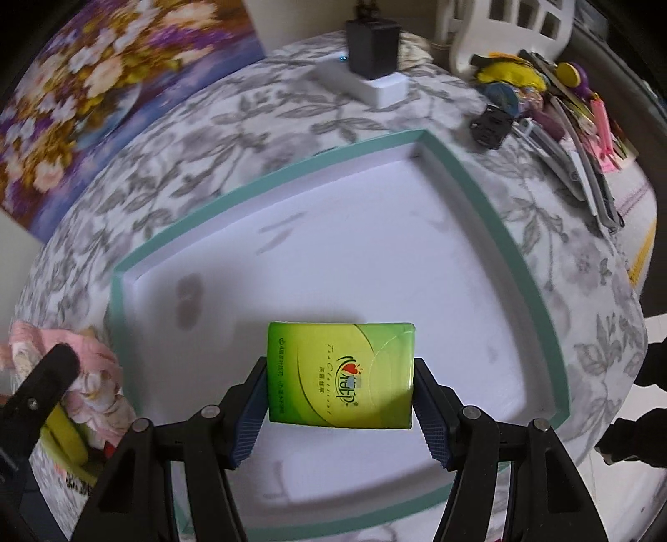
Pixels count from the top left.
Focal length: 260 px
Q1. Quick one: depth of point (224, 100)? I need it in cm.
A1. 24.6 cm or so.

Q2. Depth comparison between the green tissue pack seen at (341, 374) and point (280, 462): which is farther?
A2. Point (280, 462), it's more distant.

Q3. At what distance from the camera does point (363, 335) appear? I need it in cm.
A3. 10.1 cm or so.

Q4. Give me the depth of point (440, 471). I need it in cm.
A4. 12.7 cm or so.

